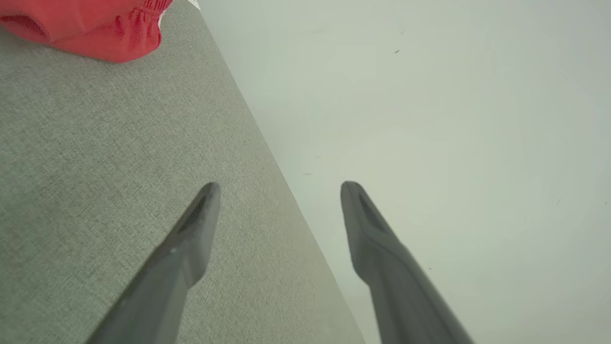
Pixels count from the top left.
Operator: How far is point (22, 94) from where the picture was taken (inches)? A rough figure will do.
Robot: About 5 in
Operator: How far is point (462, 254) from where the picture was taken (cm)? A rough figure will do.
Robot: About 80 cm
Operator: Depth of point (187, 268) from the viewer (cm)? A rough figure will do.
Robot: About 8 cm
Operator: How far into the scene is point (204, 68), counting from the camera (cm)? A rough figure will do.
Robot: About 34 cm
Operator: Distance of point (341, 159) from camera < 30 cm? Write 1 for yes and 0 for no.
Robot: 0
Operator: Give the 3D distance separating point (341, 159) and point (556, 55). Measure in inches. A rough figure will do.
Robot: About 17 in
